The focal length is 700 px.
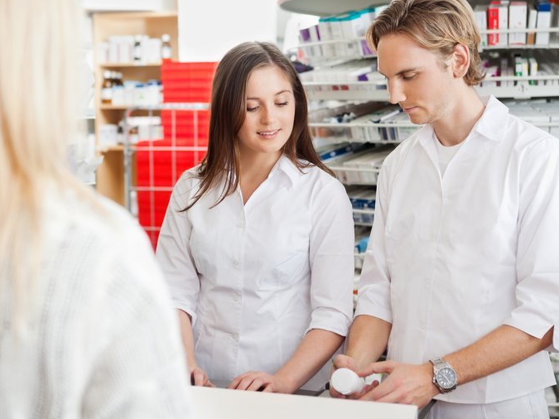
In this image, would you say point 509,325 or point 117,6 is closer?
point 509,325

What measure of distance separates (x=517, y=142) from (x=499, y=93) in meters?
0.52

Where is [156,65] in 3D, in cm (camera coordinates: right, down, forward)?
(-138, -160, 780)

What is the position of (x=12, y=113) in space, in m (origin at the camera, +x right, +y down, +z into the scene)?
(-0.25, -0.09, 0.66)

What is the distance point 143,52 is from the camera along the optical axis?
24.7 feet

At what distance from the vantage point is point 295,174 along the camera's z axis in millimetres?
1927

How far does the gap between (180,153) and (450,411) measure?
337cm

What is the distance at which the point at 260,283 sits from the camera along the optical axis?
6.06 feet

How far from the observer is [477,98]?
176 centimetres

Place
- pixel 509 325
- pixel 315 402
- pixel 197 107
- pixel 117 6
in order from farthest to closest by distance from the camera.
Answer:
pixel 117 6, pixel 197 107, pixel 509 325, pixel 315 402

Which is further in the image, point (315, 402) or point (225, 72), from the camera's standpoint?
point (225, 72)

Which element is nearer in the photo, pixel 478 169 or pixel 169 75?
pixel 478 169

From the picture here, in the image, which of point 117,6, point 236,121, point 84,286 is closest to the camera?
point 84,286

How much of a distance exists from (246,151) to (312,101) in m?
0.62

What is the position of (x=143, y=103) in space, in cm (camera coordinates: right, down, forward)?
(-144, -113, 744)

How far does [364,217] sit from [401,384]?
0.81 metres

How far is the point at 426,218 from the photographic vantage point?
5.67 feet

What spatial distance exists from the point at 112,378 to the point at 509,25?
1.71 meters

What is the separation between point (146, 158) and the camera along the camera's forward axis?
4810mm

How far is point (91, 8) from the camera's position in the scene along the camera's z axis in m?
7.38

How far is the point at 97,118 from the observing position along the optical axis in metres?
7.71

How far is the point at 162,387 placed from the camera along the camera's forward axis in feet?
2.38

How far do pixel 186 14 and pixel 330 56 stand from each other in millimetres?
4867
